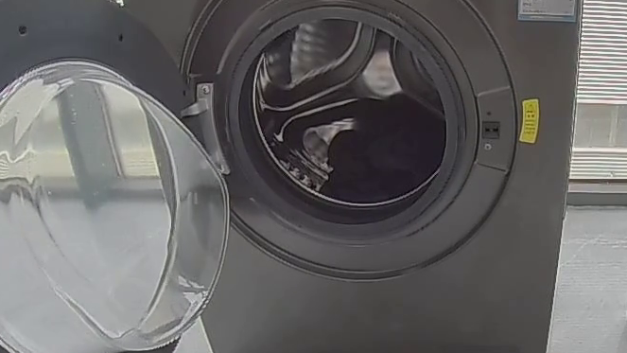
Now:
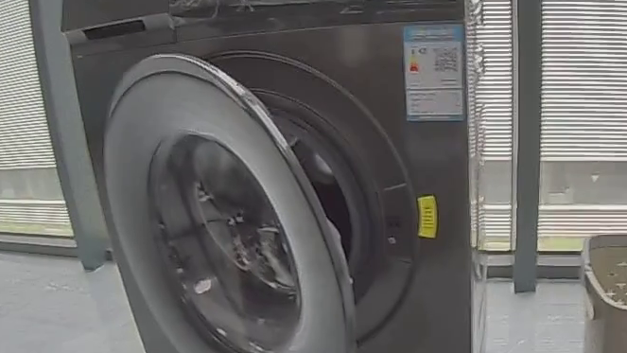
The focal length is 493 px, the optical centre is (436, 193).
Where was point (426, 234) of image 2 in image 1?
[526, 139]
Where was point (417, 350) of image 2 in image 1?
[502, 263]
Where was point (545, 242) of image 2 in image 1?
[571, 171]
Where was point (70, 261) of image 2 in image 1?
[72, 205]
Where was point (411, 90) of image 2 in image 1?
out of view
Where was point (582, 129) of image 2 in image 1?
[612, 57]
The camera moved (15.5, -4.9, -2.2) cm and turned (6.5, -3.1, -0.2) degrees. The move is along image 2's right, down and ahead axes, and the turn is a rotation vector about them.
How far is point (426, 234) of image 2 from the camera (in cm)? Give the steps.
Match in image 1: (526, 139)
Lens distortion: small
Without the rotation = (526, 139) rotated by (-6.5, 3.1, 0.2) degrees = (553, 195)
Shift in x = 553 - 426 = 127 px
Pixels from centre = 553 - 436 = 117 px
Depth = (focal length × move right - pixels from centre × move ahead) / shift = (493 × 15.5 - 117 × (-2.2)) / 127 = (7641.5 - (-257.4)) / 127 = 7898.9 / 127 = 62.2 cm
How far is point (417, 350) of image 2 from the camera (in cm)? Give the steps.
Match in image 1: (502, 263)
Lens distortion: small
Without the rotation = (502, 263) rotated by (-6.5, 3.1, 0.2) degrees = (531, 322)
Shift in x = 531 - 417 = 114 px
Pixels from centre = 531 - 436 = 95 px
Depth = (focal length × move right - pixels from centre × move ahead) / shift = (493 × 15.5 - 95 × (-2.2)) / 114 = (7641.5 - (-209)) / 114 = 7850.5 / 114 = 68.9 cm
